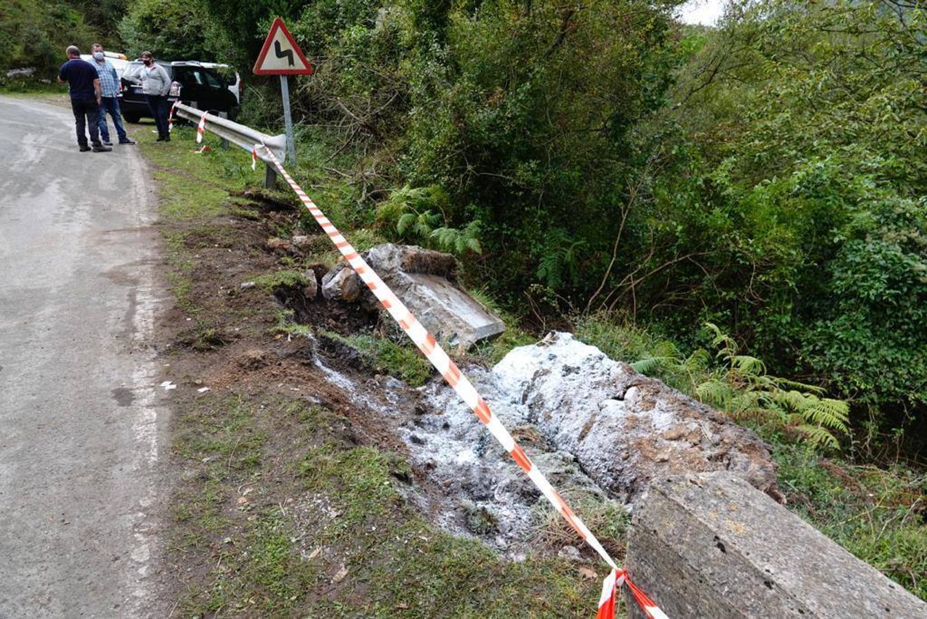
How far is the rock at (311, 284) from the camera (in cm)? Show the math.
Edges: (309, 268), (312, 299)
Actual span: about 30.0 cm
Span in the image = sqrt((312 - 309)^2 + (299 - 268)^2) = 31 px
Focal length: about 600 px
Depth = focal length * actual span / span in the image = 600 * 30.0 / 31 = 580.6 cm
